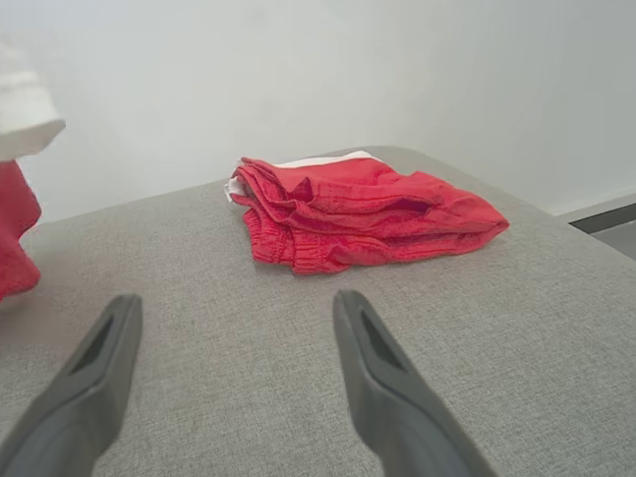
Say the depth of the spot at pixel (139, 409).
about 234 millimeters
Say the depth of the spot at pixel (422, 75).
about 750 millimeters
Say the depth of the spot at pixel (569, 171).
about 921 millimeters
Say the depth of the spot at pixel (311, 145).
about 729 millimeters
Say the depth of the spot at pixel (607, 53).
about 850 millimeters
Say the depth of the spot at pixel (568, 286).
about 313 millimeters
